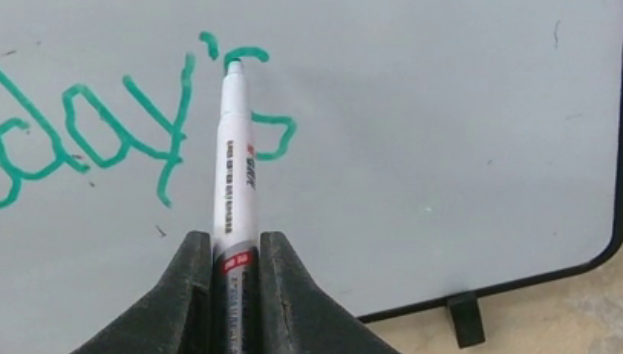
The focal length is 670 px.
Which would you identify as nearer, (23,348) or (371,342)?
(371,342)

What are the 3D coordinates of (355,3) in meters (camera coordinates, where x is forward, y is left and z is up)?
(0.224, -0.014, 0.058)

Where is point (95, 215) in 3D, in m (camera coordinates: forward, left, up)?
(0.264, 0.088, -0.016)

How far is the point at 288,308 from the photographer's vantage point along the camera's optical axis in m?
0.10

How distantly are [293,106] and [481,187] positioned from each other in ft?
0.29

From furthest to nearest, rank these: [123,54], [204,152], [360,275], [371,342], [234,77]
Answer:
[360,275], [204,152], [123,54], [234,77], [371,342]

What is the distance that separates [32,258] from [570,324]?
253mm

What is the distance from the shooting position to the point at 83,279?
28.2 cm

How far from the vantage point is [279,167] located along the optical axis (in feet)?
0.85

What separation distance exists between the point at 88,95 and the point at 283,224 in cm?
9.5

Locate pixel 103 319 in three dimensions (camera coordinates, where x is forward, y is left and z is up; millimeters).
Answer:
(297, 96, -65)

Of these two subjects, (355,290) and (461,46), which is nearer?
(461,46)

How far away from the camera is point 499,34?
0.24 metres

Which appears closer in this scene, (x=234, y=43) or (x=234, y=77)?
(x=234, y=77)

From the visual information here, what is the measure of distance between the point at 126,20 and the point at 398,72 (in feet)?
0.32

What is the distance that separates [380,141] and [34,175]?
0.440 ft

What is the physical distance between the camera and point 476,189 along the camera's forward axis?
278 millimetres

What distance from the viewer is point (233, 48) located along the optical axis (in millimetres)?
229

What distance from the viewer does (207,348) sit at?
0.10 metres

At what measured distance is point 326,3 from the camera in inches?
8.79

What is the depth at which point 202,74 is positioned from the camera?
23.3cm

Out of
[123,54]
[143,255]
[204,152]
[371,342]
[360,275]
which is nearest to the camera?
[371,342]

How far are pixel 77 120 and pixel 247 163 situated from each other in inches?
4.01
